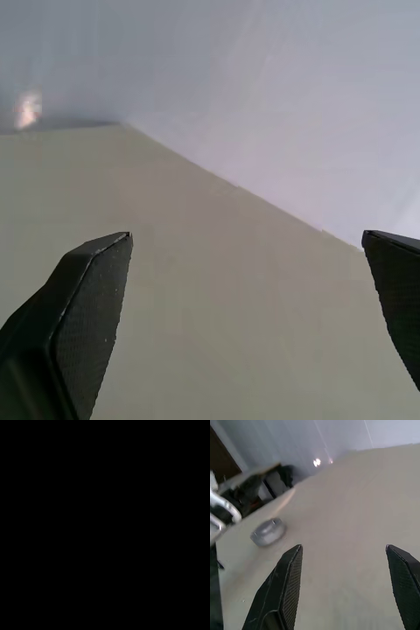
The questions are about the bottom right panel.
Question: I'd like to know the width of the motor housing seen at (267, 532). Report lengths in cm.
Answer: 6 cm.

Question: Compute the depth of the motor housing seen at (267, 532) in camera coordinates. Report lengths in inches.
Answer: 18 in.

